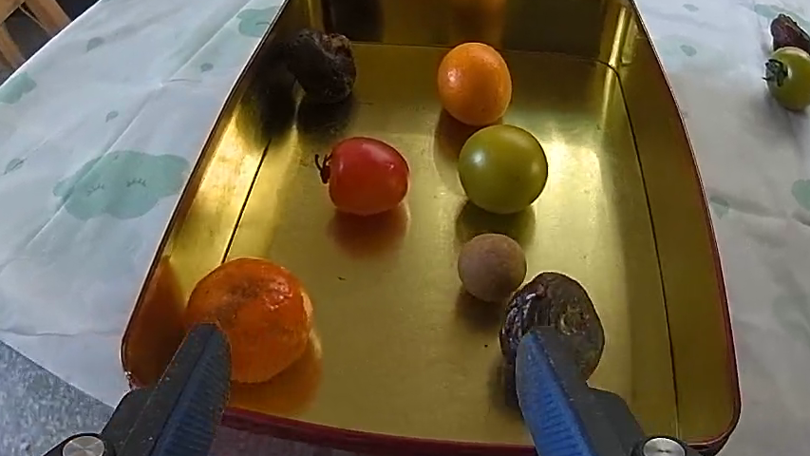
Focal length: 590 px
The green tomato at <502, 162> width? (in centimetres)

3.5 centimetres

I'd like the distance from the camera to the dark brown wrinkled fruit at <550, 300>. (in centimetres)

17.8 centimetres

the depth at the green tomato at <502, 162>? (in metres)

0.221 metres

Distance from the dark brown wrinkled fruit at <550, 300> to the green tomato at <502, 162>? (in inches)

2.5 inches

